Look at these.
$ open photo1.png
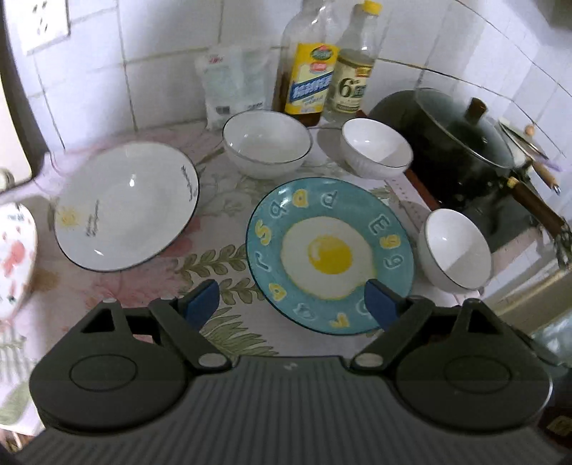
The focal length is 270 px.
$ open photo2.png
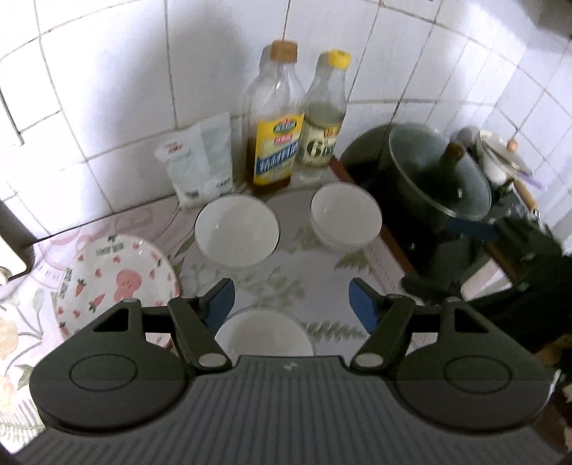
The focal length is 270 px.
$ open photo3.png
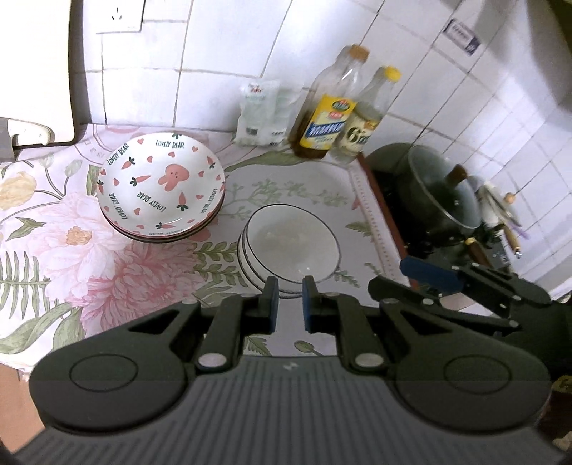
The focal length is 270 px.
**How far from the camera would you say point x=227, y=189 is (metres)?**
0.437

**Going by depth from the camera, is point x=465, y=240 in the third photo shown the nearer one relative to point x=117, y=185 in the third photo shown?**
No.

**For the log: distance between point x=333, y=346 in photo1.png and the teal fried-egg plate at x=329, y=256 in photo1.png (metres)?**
0.111

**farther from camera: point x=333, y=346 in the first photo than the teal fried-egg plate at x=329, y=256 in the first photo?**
No.

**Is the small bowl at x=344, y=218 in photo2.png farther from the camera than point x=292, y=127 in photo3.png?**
No.

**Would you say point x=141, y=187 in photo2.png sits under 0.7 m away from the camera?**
Yes.

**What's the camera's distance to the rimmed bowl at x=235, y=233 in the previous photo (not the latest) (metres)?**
0.386

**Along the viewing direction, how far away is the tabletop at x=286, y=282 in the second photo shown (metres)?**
0.383

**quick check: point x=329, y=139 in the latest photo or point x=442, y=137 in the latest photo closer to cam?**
point x=329, y=139 in the latest photo

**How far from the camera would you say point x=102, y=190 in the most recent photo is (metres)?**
0.306

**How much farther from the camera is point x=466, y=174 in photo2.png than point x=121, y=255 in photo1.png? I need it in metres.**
0.164

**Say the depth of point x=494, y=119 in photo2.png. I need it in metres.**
0.754

